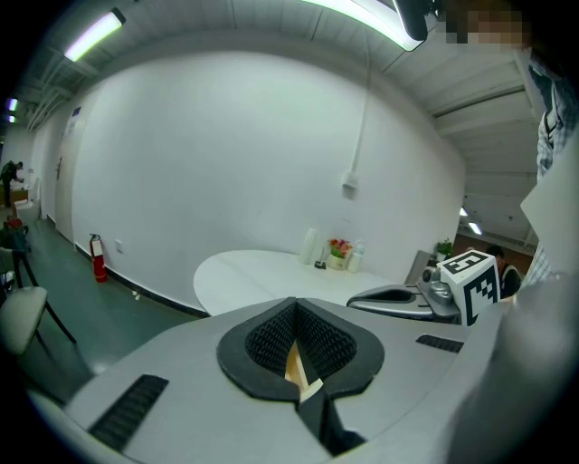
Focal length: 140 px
Say the depth of the surface at [208, 294]. (Unit: cm) Round it. Return JSON.

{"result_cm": 35}

Is the surface at [395, 259] located more distant from the camera compared to the surface at [189, 128]? Return JSON.

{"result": true}

camera to the surface at [203, 149] distance pls
(Unit: cm) Round it. Return JSON.

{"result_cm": 67}

Tell me which of the surface at [244, 305] and the surface at [332, 250] is more distant from the lens. Return JSON.

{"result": "surface at [332, 250]"}

